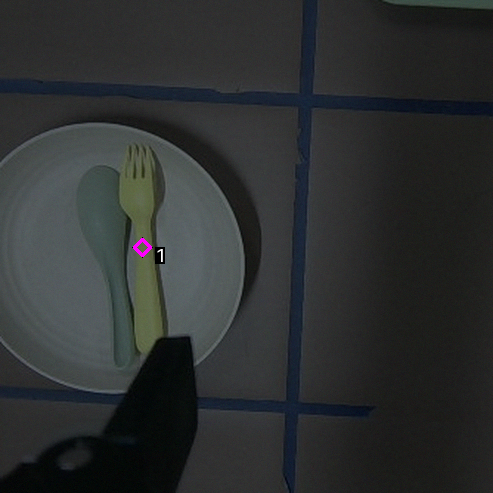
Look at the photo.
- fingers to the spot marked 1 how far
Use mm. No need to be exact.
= 368
